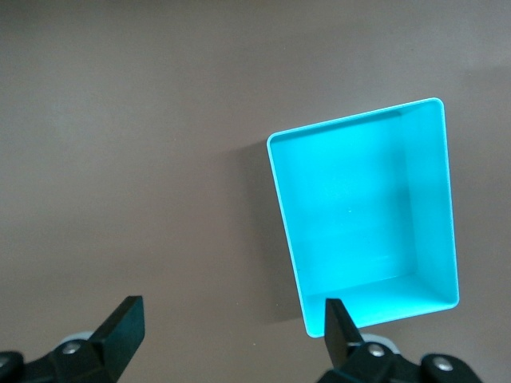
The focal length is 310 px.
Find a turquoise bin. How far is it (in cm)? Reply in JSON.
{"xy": [362, 183], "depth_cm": 52.9}
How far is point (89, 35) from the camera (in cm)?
46.9
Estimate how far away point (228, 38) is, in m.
0.47
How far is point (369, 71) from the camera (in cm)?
49.1
